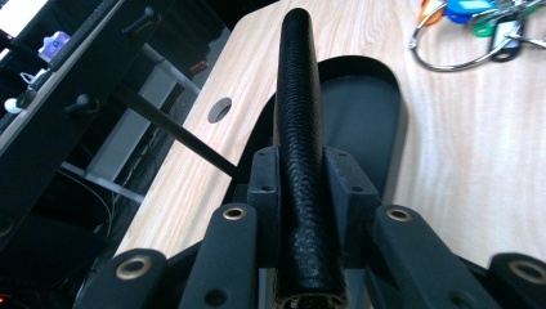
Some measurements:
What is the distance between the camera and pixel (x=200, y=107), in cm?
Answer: 48.5 cm.
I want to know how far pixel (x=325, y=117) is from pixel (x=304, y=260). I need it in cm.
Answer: 24.2 cm.
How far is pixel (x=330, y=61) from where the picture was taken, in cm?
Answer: 30.2 cm.
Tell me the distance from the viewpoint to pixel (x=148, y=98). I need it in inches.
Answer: 63.8 in.
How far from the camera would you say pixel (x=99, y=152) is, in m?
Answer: 1.434 m.
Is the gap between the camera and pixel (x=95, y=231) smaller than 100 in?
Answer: Yes.
